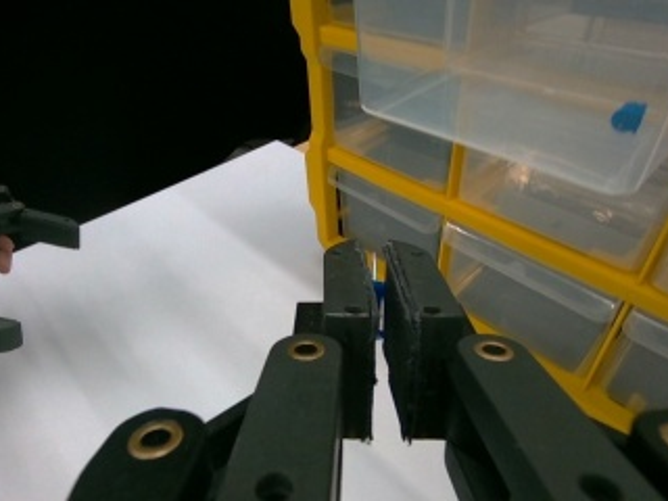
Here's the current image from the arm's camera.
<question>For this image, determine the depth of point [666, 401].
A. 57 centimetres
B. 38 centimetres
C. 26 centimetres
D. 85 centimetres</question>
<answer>C. 26 centimetres</answer>
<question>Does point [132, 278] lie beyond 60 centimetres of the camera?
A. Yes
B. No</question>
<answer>B. No</answer>
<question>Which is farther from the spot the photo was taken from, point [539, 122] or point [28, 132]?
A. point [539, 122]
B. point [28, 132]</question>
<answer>B. point [28, 132]</answer>
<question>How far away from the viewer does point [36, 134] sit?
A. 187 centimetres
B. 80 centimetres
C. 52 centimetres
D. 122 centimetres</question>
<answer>D. 122 centimetres</answer>
